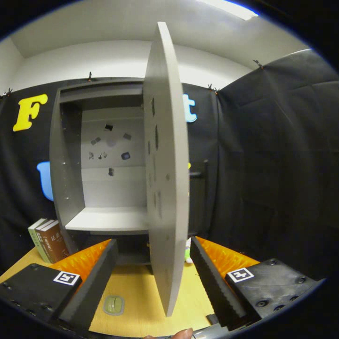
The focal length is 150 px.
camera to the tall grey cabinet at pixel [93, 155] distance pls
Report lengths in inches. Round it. approximately 29 inches
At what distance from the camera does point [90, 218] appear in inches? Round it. approximately 22 inches
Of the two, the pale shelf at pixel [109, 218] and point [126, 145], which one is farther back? point [126, 145]
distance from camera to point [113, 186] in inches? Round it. approximately 30 inches
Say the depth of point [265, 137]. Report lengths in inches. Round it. approximately 34 inches
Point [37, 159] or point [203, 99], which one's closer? point [37, 159]
